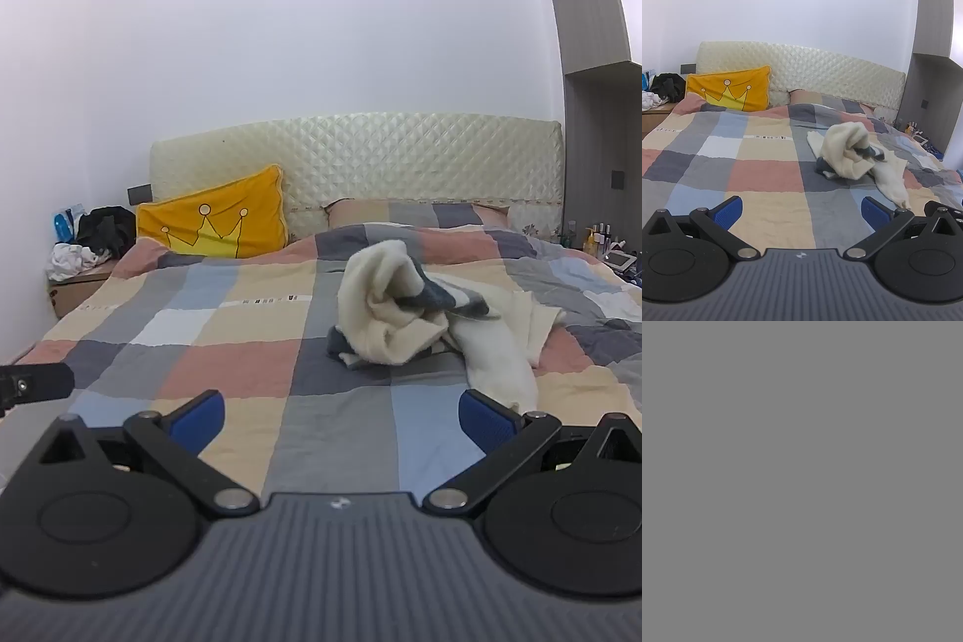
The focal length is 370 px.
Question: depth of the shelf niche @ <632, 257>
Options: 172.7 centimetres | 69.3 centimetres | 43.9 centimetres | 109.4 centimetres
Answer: 109.4 centimetres

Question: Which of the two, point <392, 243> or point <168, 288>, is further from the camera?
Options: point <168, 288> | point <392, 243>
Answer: point <168, 288>

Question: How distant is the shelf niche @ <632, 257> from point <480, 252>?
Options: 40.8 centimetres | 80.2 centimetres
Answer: 80.2 centimetres

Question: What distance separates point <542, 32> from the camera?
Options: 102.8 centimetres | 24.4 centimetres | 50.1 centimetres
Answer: 102.8 centimetres

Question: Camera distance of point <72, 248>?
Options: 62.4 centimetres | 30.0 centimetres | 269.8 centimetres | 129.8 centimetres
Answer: 129.8 centimetres

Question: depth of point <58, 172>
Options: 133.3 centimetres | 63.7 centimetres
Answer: 133.3 centimetres

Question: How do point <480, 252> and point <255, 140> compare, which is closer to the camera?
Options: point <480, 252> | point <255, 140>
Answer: point <480, 252>

